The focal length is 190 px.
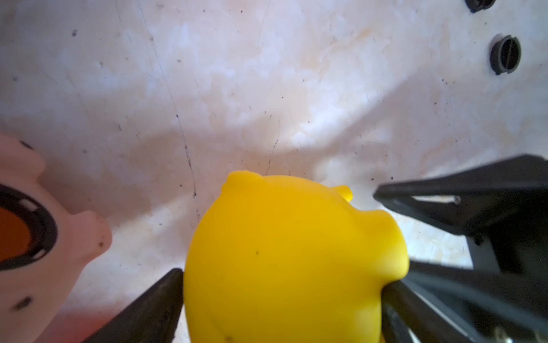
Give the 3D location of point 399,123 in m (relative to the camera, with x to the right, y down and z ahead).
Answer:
(0.117, -0.041, 0.183)

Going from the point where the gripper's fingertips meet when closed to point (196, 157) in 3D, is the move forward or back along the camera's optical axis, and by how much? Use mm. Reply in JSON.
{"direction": "forward", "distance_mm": 47}

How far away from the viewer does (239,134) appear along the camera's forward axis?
0.15 m

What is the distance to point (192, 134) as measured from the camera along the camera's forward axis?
0.14 meters

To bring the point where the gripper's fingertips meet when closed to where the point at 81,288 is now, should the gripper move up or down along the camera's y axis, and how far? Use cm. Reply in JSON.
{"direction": "down", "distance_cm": 2.6}

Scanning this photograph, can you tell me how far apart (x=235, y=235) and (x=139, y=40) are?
136 millimetres

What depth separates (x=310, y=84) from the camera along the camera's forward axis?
15.8 centimetres

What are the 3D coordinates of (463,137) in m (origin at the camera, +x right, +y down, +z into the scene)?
(0.200, -0.032, 0.206)

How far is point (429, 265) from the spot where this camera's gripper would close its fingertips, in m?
0.08

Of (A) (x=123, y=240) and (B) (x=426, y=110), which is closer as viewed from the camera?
(A) (x=123, y=240)

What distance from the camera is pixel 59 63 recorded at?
0.384 ft

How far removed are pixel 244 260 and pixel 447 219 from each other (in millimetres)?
151

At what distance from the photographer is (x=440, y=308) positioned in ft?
0.35

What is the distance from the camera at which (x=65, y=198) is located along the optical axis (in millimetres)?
125

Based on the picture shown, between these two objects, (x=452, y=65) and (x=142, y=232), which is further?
(x=452, y=65)

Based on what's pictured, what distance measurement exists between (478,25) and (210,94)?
0.27 metres

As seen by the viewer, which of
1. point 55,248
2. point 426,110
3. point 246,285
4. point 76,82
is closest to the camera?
point 246,285

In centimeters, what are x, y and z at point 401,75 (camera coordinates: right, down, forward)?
(11.5, -8.2, 17.9)

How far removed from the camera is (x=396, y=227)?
8.2cm

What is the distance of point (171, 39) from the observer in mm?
130

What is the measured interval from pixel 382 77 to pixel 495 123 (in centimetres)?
15.8

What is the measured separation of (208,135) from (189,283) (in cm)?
9.4

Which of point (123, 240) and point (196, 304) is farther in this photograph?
point (123, 240)

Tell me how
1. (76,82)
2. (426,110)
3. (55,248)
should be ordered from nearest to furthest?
(55,248)
(76,82)
(426,110)

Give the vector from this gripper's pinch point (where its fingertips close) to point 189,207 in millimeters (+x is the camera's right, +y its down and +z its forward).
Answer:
(-65, -24, 49)

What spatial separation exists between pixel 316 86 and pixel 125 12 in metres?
0.14

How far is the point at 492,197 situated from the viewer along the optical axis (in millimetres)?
115
